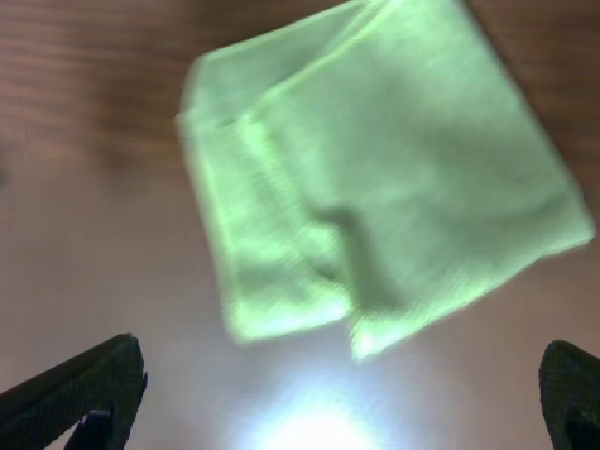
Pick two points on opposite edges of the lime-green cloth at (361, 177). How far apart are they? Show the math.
True size ≈ 18.1 cm
Endpoints: (209, 233), (529, 116)
Size in the image = √((529 - 209)² + (233 - 116)²) = 341 px
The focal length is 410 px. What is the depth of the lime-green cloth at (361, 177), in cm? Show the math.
Depth = focal length · true size / size in the image = 410 · 18.1 / 341 = 21.8 cm
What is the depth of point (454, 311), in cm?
20.9
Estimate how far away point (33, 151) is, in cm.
25.3
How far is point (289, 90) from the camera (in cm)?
22.2
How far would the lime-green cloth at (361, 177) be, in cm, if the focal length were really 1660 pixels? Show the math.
Depth = focal length · true size / size in the image = 1660 · 18.1 / 341 = 88.1 cm
